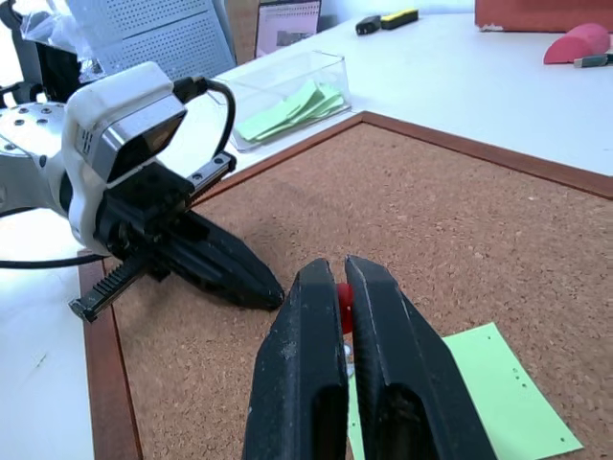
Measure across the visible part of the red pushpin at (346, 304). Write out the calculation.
Actual size ≈ 1.1 cm
Edge pixels: (344, 283), (349, 332)
Size in the image = √((349 − 344)² + (332 − 283)²) = 49 px
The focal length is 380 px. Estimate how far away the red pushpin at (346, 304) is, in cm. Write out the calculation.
Distance = focal length × actual size ÷ size in the image = 380 × 1.1 ÷ 49 = 8.5 cm
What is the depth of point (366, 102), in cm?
44.4
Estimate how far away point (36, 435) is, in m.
0.183
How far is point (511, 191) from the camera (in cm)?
23.0
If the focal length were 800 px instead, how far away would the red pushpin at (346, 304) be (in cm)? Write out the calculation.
Distance = focal length × actual size ÷ size in the image = 800 × 1.1 ÷ 49 = 18.0 cm
